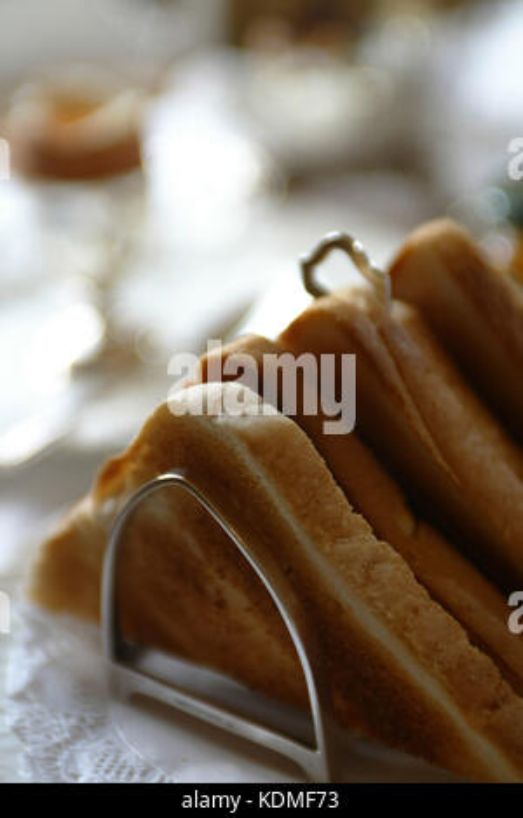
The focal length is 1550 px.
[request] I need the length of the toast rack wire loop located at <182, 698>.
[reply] 7.0 centimetres.
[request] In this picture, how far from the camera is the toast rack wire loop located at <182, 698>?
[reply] 33.6 centimetres.
